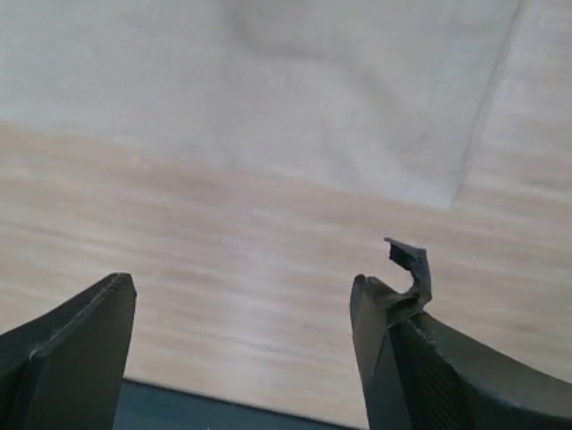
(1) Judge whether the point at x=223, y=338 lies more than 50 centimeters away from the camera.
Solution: no
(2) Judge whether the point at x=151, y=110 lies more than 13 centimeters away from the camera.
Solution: yes
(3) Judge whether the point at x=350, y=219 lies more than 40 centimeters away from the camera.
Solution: no
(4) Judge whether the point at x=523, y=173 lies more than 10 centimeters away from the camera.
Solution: yes
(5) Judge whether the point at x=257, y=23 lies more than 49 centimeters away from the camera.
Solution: no
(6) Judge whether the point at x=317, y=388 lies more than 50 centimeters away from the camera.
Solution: no
